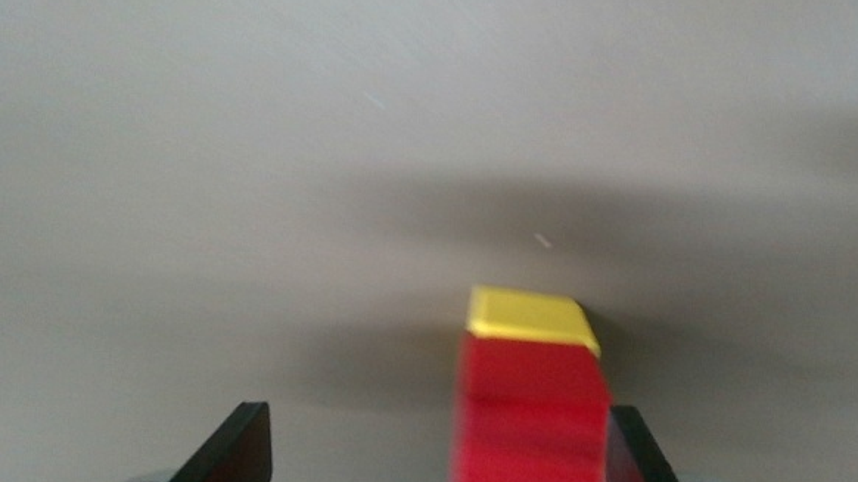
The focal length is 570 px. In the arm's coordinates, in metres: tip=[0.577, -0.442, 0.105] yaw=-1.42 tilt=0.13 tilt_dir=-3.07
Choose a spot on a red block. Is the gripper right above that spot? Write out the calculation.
Red block: at (532, 409)
Spot straight below the gripper: (457, 280)
Offset right in the image ≈ 0.028 m
Offset up in the image ≈ -0.008 m
Image right, in the arm's axes = (cos(yaw), sin(yaw)) = (cos(-1.42), sin(-1.42)) = (0.150, -0.989)
Image up, in the arm's axes = (-sin(yaw), cos(yaw)) = (0.989, 0.150)
Move = offset right × image right + offset up × image up = 0.028 × (0.150, -0.989) + (-0.008) × (0.989, 0.150) = (-0.004, -0.029) m
Goal = tip + move = (0.577, -0.442) + (-0.004, -0.029) = (0.573, -0.471) m
Length of the move = √((-0.004)² + (-0.029)²) = 0.029 m
Lined up (within 0.02 m)? 0.029 ≥ 0.02, so no
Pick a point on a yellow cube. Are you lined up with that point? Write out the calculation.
Yellow cube: at (506, 313)
Spot straight below the gripper: (457, 280)
Offset right in the image ≈ 0.023 m
Offset up in the image ≈ -0.004 m
Image right, in the arm's axes = (cos(yaw), sin(yaw)) = (cos(-1.42), sin(-1.42)) = (0.150, -0.989)
Image up, in the arm's axes = (-sin(yaw), cos(yaw)) = (0.989, 0.150)
Move = offset right × image right + offset up × image up = 0.023 × (0.150, -0.989) + (-0.004) × (0.989, 0.150) = (-0.001, -0.023) m
Goal = tip + move = (0.577, -0.442) + (-0.001, -0.023) = (0.576, -0.465) m
Length of the move = √((-0.001)² + (-0.023)²) = 0.023 m
Lined up (within 0.02 m)? 0.023 ≥ 0.02, so no
